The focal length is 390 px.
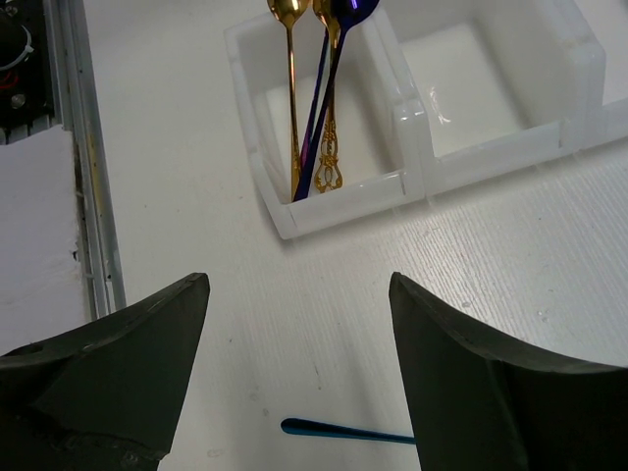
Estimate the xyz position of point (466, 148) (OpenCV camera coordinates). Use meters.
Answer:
(0.115, -0.070, 0.288)

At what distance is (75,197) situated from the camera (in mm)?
402

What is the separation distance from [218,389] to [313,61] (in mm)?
311

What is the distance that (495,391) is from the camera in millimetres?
65

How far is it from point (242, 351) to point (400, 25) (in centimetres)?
32.7

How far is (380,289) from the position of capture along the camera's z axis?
0.316 metres

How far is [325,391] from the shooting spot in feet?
0.993

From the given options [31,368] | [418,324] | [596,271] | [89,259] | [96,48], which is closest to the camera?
[31,368]

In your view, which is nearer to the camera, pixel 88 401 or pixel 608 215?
pixel 88 401

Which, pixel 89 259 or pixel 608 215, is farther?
pixel 89 259

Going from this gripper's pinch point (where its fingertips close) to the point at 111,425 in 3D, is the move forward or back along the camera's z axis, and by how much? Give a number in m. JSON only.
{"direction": "back", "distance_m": 0.070}

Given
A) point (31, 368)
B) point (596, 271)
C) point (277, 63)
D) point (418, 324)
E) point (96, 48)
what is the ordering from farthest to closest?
point (96, 48) > point (277, 63) > point (596, 271) > point (418, 324) > point (31, 368)

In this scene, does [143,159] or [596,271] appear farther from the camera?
[143,159]

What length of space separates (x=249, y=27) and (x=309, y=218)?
0.557 feet

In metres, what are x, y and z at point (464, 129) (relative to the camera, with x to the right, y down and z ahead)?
(0.134, -0.100, 0.340)

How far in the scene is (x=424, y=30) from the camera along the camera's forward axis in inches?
14.40

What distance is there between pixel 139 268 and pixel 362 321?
217mm

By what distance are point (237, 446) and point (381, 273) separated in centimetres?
18.0

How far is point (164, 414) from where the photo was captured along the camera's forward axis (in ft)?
0.352

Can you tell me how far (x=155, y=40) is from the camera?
44.8 cm

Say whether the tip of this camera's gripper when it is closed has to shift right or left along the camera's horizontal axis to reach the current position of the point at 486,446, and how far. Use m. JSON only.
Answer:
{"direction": "right", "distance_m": 0.039}

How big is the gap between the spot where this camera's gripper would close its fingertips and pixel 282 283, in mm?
187

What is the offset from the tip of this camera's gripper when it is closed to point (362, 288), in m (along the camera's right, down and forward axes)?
(0.046, 0.023, 0.170)

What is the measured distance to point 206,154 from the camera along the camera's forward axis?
38.8 centimetres

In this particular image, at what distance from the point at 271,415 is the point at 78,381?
10.36 inches

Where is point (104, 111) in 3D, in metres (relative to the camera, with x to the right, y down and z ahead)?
(-0.239, -0.148, 0.433)

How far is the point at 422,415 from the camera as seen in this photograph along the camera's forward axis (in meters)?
0.108
